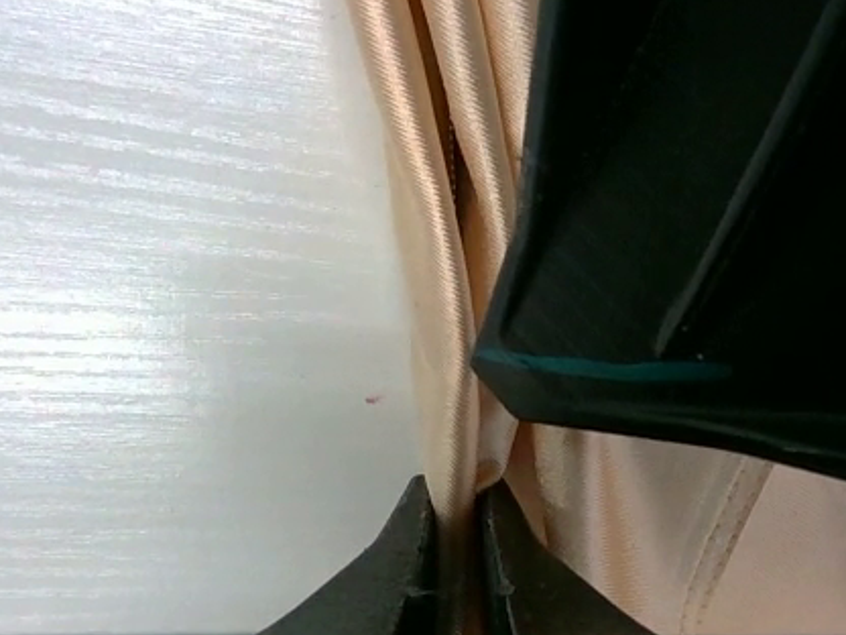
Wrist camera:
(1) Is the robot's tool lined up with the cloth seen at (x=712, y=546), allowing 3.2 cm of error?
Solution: no
